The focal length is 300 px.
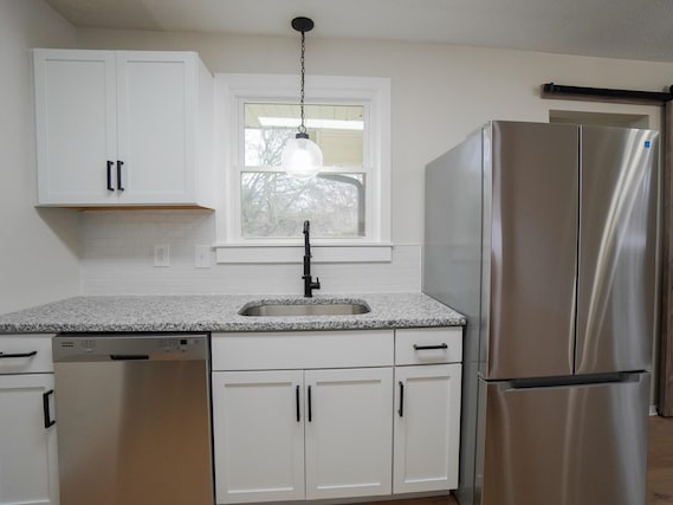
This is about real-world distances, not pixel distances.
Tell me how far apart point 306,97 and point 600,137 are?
5.16 feet

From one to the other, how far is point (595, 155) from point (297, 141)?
54.7 inches

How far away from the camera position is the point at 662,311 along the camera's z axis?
202 cm

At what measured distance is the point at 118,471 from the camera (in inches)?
54.0

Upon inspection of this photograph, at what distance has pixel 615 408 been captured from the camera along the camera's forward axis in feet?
4.03

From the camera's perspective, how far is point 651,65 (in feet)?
6.61

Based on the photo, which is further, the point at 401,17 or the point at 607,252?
the point at 401,17

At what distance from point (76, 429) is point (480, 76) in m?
2.94

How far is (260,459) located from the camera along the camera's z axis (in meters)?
1.39

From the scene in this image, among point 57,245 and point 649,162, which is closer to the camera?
point 649,162

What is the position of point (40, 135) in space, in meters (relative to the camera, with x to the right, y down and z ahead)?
(-1.50, -0.60, 1.62)

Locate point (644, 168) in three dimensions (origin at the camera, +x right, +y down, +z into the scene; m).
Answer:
(1.29, -0.35, 1.18)

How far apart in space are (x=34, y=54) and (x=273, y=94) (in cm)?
117

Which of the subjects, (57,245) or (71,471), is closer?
(71,471)

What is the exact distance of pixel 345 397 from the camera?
139cm

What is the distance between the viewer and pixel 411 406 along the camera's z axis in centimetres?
140

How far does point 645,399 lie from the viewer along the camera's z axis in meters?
1.25

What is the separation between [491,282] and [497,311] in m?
0.12

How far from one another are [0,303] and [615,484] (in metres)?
2.90

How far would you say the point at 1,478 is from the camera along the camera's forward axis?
1391 millimetres

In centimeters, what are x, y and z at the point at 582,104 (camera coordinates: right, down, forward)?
(173, -104, 201)
